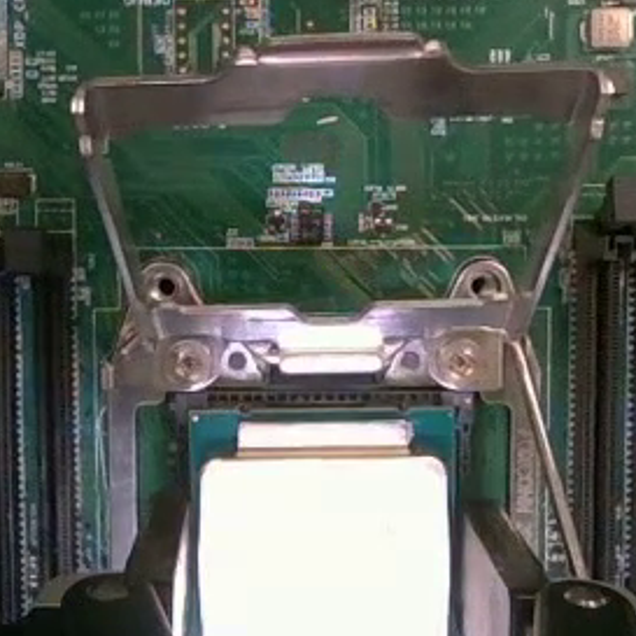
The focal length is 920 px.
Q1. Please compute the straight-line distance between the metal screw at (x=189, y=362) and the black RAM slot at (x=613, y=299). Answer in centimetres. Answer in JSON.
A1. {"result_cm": 7.3}

